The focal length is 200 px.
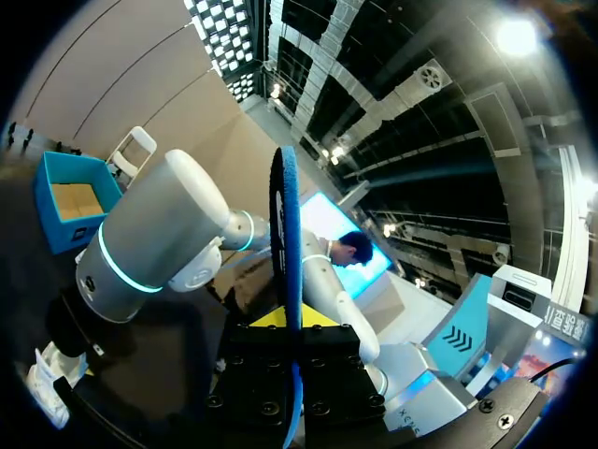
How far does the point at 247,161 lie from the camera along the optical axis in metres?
2.28

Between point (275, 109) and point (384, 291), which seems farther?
point (275, 109)

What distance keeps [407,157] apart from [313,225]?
5.75 meters

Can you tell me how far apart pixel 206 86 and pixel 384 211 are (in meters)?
9.07

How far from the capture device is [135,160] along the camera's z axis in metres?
1.66

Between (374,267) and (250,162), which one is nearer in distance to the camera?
(374,267)

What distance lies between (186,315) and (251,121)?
7.830 feet

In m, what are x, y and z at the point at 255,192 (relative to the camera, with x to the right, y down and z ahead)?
(-0.496, -0.438, 2.282)

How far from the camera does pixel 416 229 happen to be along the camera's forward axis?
7.97 metres

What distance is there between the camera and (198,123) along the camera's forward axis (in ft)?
6.61

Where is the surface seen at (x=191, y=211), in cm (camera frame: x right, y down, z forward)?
(-8.4, -1.4, 14.0)

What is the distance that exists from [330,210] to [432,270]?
900.5cm

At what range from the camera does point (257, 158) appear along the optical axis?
2.28 metres

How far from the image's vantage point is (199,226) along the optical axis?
0.497 feet

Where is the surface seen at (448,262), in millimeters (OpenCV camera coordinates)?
(6898, 1508, 6981)

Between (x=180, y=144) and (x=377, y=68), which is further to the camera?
(x=377, y=68)

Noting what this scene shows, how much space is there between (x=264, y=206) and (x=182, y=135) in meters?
1.44

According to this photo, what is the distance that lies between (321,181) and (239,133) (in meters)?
8.16

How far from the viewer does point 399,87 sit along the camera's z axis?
3847 millimetres

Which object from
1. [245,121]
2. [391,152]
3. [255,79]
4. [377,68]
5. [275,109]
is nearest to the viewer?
[245,121]

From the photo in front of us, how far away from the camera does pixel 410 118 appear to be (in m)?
4.46

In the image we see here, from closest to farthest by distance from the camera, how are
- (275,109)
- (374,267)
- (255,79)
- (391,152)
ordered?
(374,267)
(391,152)
(255,79)
(275,109)

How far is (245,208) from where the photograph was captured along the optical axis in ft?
7.47
